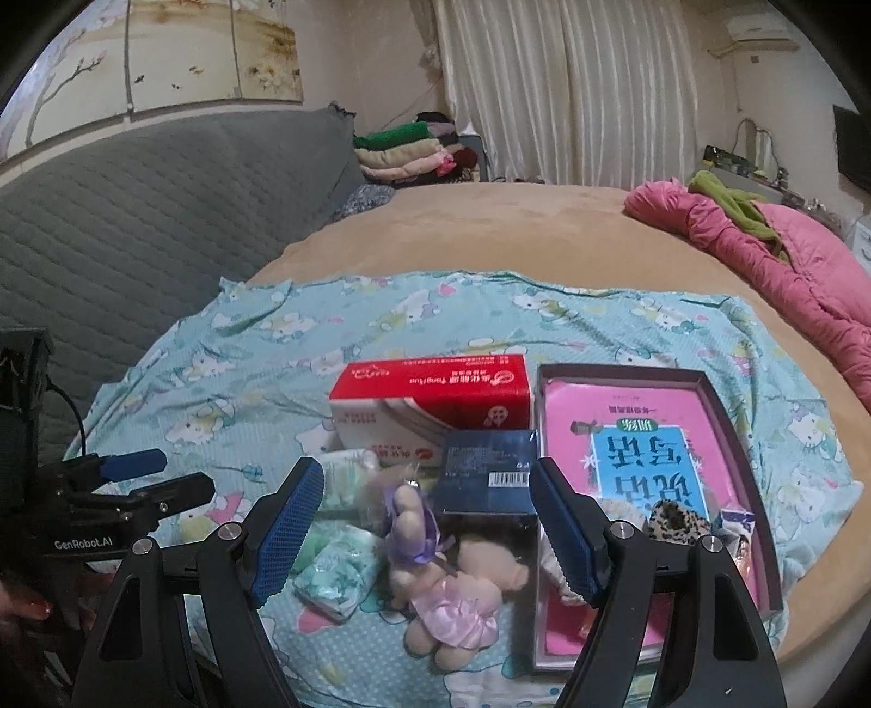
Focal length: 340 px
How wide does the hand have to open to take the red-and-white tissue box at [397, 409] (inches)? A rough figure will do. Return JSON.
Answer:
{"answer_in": 4}
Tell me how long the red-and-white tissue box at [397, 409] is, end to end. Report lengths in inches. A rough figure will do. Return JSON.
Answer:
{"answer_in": 7}
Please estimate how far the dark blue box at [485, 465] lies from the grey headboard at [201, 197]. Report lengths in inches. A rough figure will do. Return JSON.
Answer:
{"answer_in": 38}
